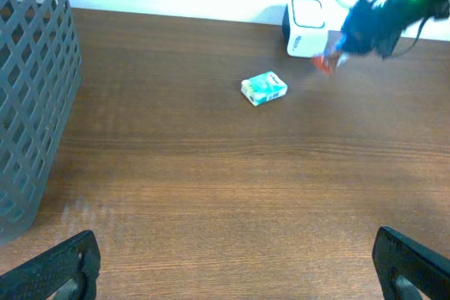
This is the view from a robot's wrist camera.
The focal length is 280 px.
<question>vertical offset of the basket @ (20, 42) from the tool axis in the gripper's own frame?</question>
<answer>0.043 m up.</answer>
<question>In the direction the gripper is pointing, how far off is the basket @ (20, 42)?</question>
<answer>Roughly 0.222 m.</answer>
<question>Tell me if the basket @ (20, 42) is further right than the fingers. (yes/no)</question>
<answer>no</answer>
